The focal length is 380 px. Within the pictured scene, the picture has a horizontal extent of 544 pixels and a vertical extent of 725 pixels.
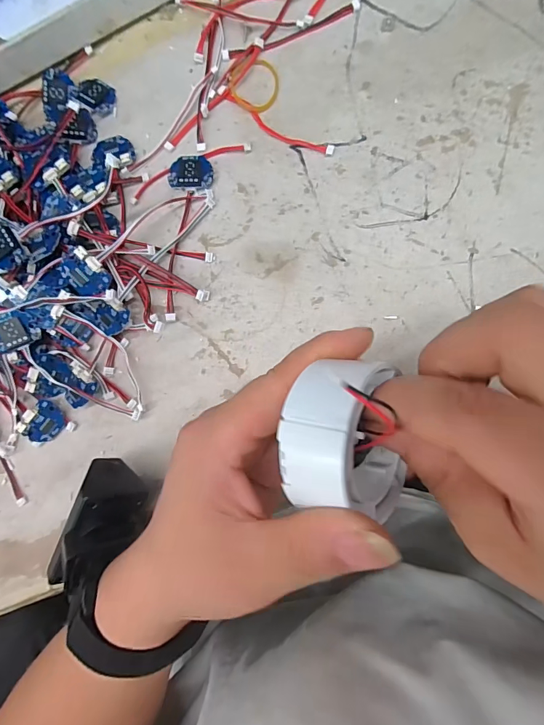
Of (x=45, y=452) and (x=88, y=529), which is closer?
(x=88, y=529)

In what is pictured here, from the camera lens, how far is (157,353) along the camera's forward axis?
0.24 meters

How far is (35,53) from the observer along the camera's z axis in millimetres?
251

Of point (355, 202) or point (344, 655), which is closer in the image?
point (344, 655)

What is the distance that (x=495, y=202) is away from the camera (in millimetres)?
223

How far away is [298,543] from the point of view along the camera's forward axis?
0.366 ft

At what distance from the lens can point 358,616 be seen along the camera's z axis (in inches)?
7.77

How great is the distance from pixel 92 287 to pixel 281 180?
13.5 centimetres

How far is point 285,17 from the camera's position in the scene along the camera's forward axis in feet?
0.80

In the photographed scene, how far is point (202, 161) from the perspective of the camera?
0.24 m

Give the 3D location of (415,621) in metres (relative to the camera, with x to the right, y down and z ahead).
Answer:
(0.073, 0.132, 0.194)

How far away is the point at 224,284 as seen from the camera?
242 millimetres

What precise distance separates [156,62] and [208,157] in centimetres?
7.8

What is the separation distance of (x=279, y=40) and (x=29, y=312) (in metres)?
0.23

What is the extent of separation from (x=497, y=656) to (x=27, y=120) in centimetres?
41.1

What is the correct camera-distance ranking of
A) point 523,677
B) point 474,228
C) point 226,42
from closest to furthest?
point 523,677, point 474,228, point 226,42

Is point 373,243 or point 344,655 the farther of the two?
point 373,243

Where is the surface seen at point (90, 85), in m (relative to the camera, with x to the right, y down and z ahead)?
(-0.122, -0.185, 0.256)

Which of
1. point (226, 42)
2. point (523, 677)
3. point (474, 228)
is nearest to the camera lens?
point (523, 677)

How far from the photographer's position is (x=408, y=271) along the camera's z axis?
226 mm

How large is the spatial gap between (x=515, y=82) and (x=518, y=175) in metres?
0.06

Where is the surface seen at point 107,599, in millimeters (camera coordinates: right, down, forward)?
(-70, 100, 162)

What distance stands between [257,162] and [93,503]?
220 mm
